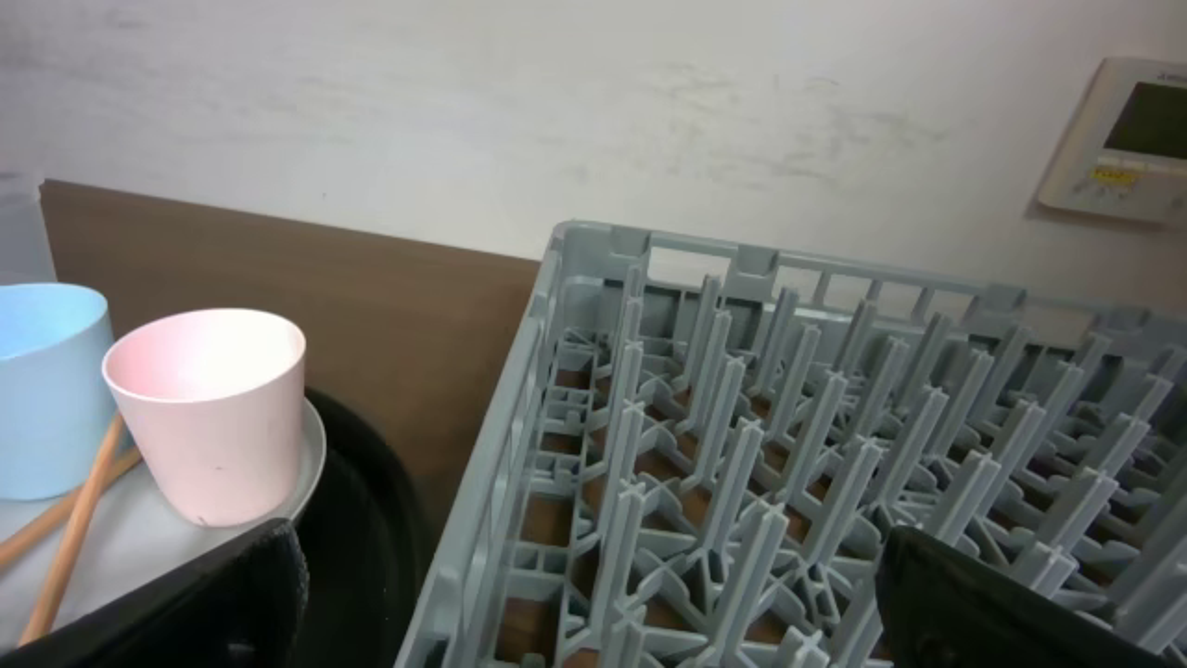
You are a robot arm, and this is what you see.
how big is the pinkish-white cup lengthwise
approximately 10.3 cm

